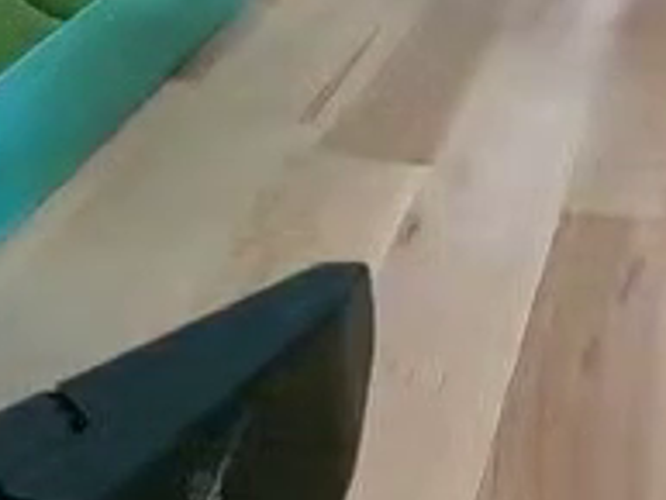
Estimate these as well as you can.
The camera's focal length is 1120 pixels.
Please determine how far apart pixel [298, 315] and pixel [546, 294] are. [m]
0.293 m

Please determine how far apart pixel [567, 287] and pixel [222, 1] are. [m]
0.239 m

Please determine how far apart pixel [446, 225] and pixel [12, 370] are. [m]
0.150 m

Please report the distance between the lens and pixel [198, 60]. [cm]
51.2 cm

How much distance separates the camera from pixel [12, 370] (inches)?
14.4 in

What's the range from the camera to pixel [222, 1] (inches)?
20.9 in

